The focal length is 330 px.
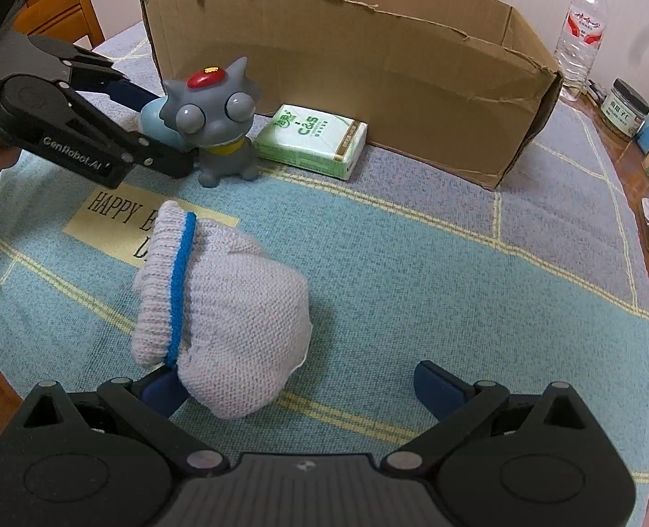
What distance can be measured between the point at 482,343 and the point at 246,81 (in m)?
0.18

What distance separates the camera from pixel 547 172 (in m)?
0.23

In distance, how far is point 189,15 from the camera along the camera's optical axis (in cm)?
16.9

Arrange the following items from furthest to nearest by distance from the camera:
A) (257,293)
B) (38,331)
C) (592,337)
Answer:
(592,337) > (38,331) > (257,293)

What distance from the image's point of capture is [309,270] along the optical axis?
166 millimetres

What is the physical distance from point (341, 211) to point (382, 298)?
5.6cm

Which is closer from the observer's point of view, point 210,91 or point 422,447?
point 422,447

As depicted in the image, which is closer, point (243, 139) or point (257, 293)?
point (257, 293)

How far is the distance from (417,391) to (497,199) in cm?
14.6

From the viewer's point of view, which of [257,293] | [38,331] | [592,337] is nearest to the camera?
[257,293]

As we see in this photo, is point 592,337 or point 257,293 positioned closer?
point 257,293

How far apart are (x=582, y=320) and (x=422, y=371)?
12.7 centimetres

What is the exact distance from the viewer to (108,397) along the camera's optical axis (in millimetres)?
70

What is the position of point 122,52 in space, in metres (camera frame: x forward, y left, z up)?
(0.321, 0.257, 0.284)

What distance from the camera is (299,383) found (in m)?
0.14

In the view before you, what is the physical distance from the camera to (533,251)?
18.4 cm

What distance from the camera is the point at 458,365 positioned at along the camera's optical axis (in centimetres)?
14.4

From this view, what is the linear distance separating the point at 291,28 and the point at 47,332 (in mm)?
218

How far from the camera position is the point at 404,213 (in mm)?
190

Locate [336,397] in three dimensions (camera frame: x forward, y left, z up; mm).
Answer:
(134, -6, -56)

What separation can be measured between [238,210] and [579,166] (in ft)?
1.00

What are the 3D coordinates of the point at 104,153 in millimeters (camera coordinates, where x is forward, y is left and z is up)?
(132, 105, 55)

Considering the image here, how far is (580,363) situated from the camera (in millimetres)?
145
